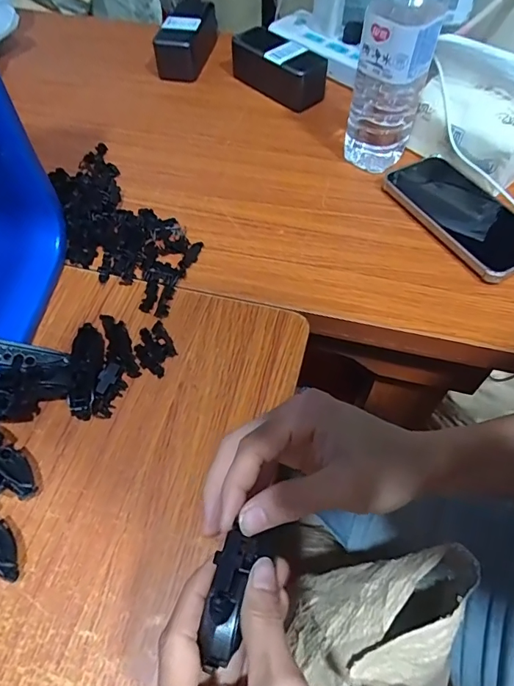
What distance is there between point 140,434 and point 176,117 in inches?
16.47

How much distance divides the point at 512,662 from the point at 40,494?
368 millimetres

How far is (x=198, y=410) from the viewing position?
0.357m

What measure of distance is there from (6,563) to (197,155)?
44.8cm

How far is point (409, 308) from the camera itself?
412 mm

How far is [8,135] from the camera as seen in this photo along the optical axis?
0.350m

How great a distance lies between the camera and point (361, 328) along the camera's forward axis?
1.345 feet

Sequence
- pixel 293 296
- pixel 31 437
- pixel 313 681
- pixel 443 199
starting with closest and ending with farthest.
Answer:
pixel 313 681, pixel 31 437, pixel 293 296, pixel 443 199

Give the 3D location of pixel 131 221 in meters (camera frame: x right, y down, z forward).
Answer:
(-0.123, -0.120, 0.452)

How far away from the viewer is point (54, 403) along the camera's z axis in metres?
0.360

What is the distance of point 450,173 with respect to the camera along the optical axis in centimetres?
50.1

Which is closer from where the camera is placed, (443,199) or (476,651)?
(476,651)

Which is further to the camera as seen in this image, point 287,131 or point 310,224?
point 287,131

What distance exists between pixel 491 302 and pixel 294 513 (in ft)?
0.980

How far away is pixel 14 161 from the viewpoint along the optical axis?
0.368 m

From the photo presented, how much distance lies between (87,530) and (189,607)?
0.449ft

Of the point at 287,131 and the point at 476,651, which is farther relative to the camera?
the point at 287,131

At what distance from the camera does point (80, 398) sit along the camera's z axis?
1.133ft

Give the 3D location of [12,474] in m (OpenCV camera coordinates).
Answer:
(-0.165, 0.089, 0.311)

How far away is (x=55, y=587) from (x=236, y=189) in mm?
402

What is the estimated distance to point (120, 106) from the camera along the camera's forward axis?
58.6 centimetres

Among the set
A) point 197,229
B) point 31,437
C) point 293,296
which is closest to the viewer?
point 31,437

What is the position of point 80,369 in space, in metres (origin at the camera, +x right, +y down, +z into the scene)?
(-0.137, 0.021, 0.355)
